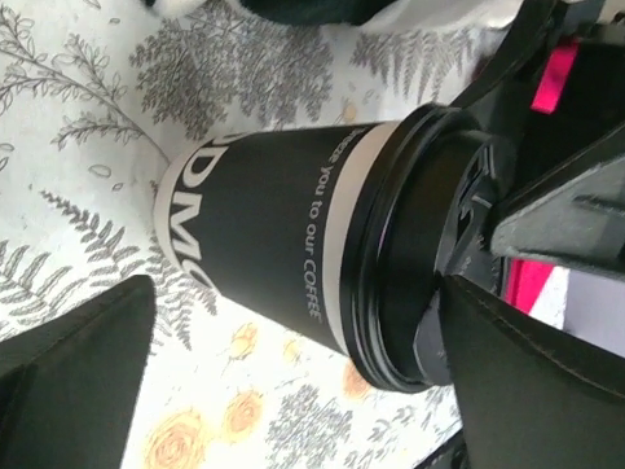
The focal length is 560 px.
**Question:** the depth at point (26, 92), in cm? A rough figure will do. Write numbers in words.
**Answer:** eighteen centimetres

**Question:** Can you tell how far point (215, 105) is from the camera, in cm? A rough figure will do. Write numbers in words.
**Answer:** twenty-four centimetres

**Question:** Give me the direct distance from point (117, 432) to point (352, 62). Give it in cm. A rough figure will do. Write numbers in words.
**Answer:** twenty-four centimetres

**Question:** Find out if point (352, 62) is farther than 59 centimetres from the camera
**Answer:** no

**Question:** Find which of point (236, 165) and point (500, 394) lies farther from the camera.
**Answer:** point (236, 165)

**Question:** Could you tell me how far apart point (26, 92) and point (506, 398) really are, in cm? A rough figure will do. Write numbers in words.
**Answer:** sixteen centimetres

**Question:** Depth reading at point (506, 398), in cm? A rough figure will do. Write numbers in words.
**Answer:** ten centimetres

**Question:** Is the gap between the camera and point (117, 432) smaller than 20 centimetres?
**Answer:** yes

